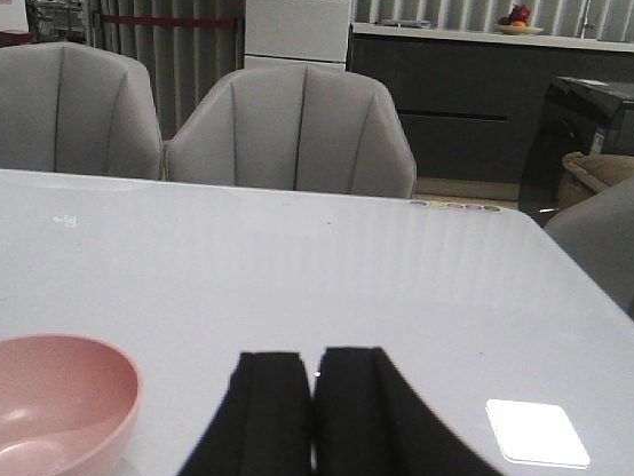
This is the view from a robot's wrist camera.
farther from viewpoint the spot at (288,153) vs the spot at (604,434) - the spot at (288,153)
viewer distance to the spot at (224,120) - 44.9 inches
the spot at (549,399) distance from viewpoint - 17.9 inches
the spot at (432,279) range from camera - 25.3 inches
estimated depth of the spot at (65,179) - 34.4 inches
